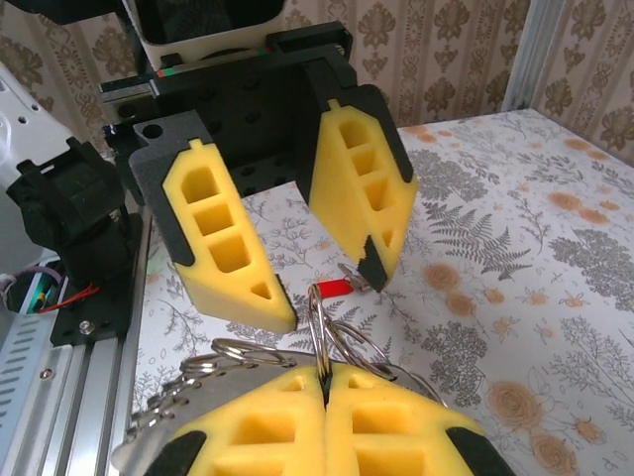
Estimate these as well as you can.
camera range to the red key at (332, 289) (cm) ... 41.4
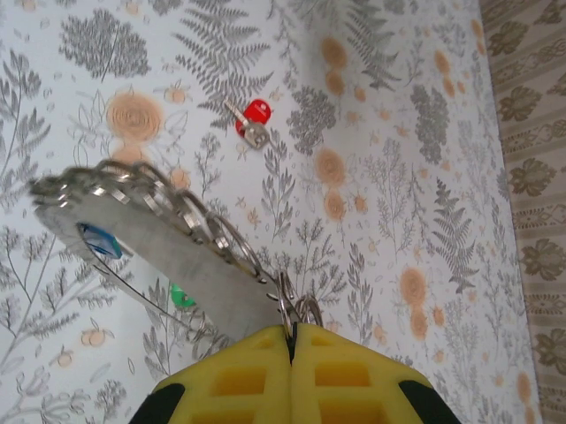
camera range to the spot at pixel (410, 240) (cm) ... 41.7
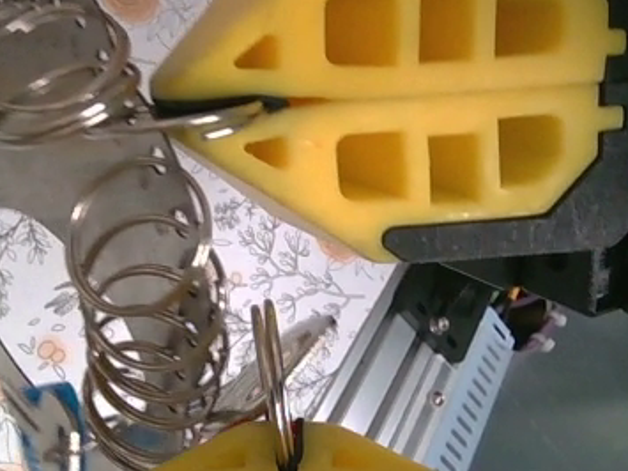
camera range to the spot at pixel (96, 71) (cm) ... 9.5
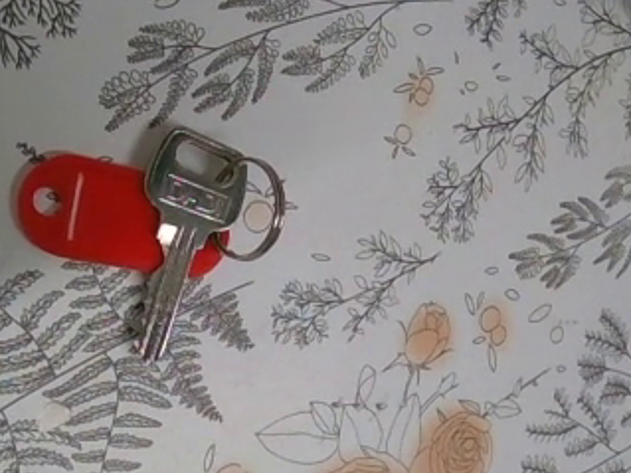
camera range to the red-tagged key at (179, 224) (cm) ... 17.4
